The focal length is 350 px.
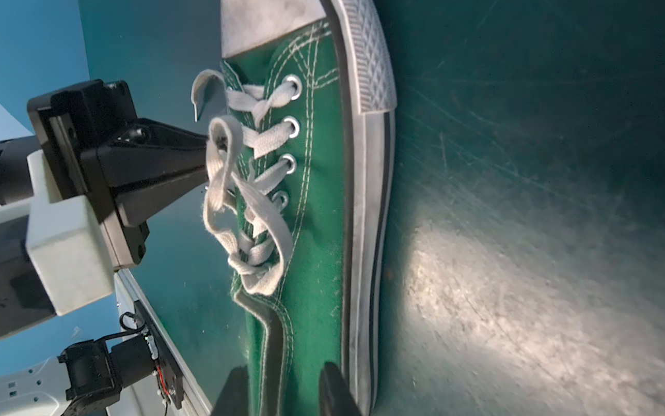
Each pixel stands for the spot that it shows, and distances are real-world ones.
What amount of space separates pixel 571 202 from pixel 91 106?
0.216 metres

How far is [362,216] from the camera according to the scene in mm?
155

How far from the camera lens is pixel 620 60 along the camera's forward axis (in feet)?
0.347

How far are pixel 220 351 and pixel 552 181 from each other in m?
0.337

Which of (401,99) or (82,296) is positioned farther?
(401,99)

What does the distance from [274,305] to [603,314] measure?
0.125m

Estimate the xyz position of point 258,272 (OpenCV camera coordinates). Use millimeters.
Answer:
(-36, 28, 162)

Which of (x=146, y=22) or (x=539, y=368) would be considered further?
(x=146, y=22)

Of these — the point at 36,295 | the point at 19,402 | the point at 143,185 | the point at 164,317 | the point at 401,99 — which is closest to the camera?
the point at 36,295

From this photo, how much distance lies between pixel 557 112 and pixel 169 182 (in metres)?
0.168

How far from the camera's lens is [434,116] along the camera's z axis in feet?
0.474

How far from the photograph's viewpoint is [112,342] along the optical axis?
80.1 centimetres

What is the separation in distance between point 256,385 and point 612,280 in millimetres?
159

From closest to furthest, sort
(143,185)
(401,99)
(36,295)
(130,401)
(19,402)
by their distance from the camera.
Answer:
1. (36,295)
2. (401,99)
3. (143,185)
4. (19,402)
5. (130,401)

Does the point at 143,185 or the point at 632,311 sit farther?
the point at 143,185

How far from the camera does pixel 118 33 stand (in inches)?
15.72

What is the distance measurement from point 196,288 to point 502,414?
0.309 metres

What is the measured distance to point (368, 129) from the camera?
14.5 cm

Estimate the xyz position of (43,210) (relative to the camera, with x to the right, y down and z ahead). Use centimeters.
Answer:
(-10.3, 0.1, 11.0)

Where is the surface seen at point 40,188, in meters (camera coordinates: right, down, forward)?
(-0.116, -0.007, 0.122)

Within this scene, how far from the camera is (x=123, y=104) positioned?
0.642 ft

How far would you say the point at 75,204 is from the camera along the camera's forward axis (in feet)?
0.371

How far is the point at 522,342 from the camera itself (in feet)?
0.471
